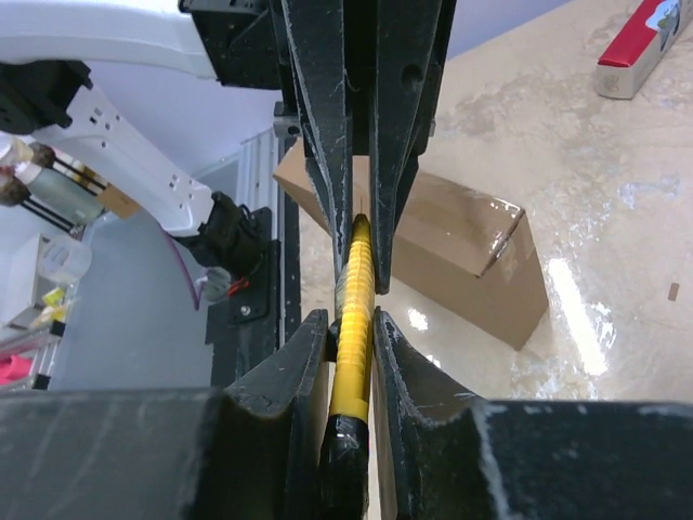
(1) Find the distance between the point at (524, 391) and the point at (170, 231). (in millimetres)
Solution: 449
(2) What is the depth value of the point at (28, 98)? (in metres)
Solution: 0.353
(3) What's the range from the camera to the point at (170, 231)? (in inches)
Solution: 21.0
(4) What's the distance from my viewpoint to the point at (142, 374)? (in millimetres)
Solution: 677
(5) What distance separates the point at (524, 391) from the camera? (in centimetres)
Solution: 41.8
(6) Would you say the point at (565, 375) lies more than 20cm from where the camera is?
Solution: Yes
